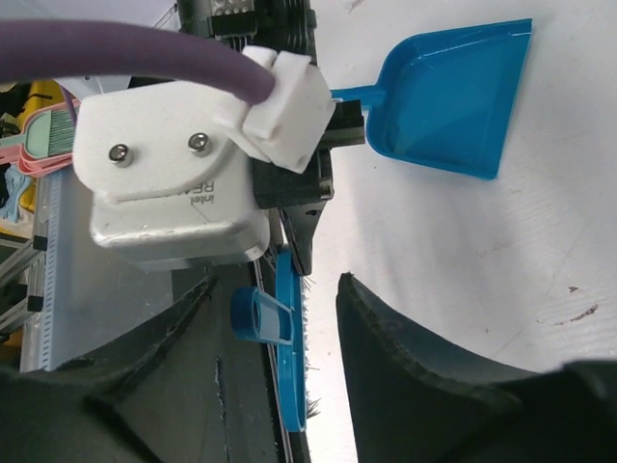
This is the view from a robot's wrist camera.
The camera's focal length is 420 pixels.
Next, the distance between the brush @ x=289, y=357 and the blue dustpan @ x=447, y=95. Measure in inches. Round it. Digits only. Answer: 10
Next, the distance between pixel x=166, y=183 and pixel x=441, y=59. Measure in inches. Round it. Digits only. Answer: 14
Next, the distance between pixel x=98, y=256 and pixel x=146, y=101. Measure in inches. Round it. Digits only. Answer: 25
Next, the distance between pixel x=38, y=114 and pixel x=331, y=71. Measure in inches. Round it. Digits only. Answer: 27
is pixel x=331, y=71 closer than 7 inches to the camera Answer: no
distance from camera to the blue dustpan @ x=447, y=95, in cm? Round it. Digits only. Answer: 36
